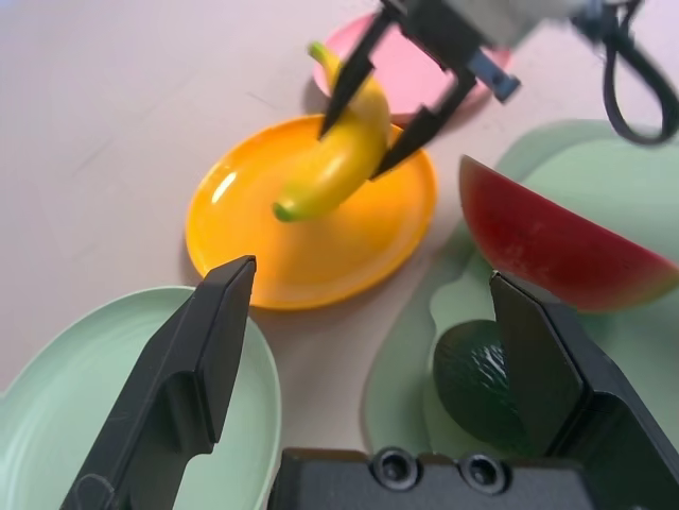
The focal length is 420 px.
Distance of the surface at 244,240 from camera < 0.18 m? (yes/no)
No.
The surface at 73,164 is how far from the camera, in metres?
Roughly 0.481 m.
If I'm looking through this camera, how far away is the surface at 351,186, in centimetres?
Roughly 26.1 cm.
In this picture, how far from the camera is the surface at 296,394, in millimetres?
Roughly 272 mm.
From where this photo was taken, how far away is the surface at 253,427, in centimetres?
Roughly 26.0 cm.
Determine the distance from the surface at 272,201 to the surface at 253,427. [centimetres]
Roughly 18.8 cm.
